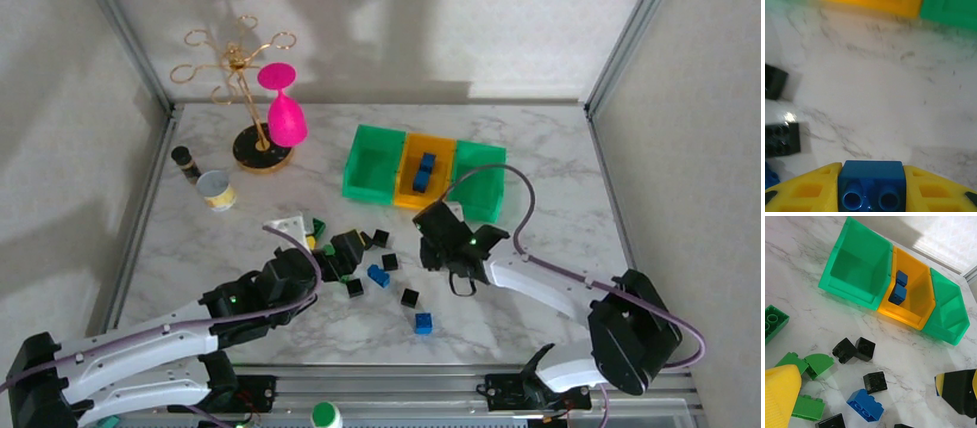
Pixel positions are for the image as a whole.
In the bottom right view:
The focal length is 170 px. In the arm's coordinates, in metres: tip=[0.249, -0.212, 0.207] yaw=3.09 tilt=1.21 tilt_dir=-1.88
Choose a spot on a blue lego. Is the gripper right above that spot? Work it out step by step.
Blue lego: at (862, 405)
Going straight down, the gripper lands at: (811, 410)
Offset right in the picture ≈ 0.067 m
Offset up in the picture ≈ 0.013 m
Picture right, in the arm's axes = (cos(yaw), sin(yaw)) = (cos(3.09), sin(3.09)) = (-0.999, 0.052)
Picture up, in the arm's axes = (-sin(yaw), cos(yaw)) = (-0.052, -0.999)
Move = offset right * picture right + offset up * picture up = 0.067 * (-0.999, 0.052) + 0.013 * (-0.052, -0.999) = (-0.068, -0.010) m
Target = tip + move = (0.249, -0.212) + (-0.068, -0.010) = (0.181, -0.222) m
Distance to move = sqrt((-0.068)^2 + (-0.010)^2) = 0.069 m
Lined up (within 0.02 m)? 0.069 >= 0.02, so no
